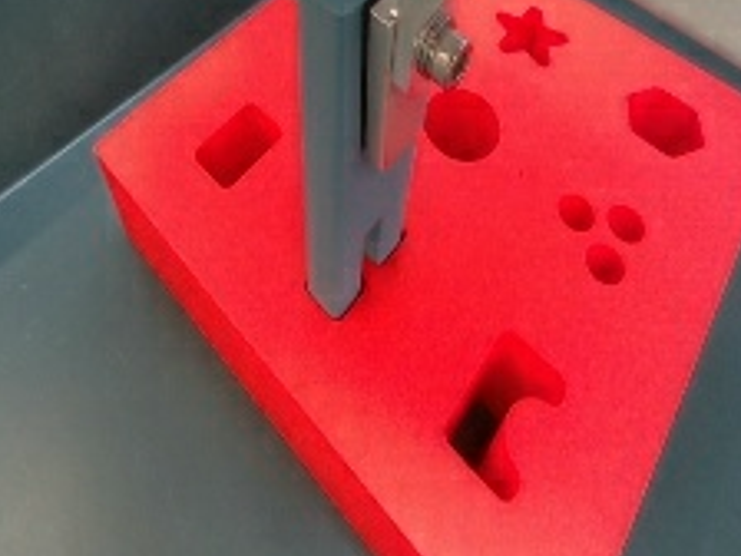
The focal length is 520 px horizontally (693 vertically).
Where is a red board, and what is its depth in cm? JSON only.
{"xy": [640, 203], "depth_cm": 21.7}
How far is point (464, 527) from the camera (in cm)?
15.8
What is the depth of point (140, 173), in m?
0.22
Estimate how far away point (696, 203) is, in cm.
21.7
